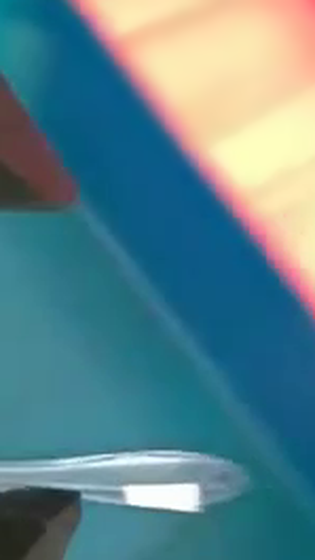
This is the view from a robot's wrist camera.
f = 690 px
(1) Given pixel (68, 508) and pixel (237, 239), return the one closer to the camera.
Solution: pixel (68, 508)
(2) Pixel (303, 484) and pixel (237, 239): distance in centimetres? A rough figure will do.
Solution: 10
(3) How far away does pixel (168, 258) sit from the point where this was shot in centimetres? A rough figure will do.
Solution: 26
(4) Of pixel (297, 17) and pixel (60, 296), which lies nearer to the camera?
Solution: pixel (60, 296)
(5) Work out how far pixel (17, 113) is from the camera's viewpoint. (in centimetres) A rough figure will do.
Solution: 9
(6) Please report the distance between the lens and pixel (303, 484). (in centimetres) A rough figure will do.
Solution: 27
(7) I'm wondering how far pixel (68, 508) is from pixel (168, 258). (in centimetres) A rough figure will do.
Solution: 17
